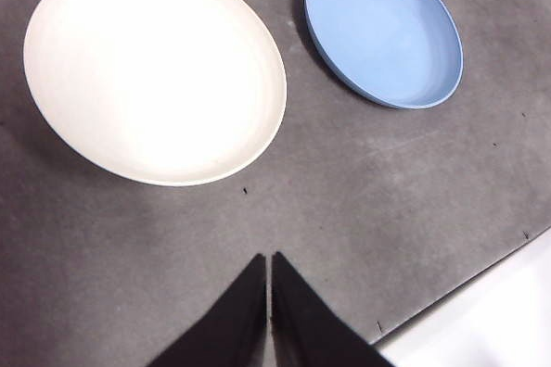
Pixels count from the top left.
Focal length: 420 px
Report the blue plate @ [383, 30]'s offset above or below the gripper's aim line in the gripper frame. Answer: up 4.6 cm
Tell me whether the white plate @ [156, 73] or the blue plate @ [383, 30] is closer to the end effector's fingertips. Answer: white plate
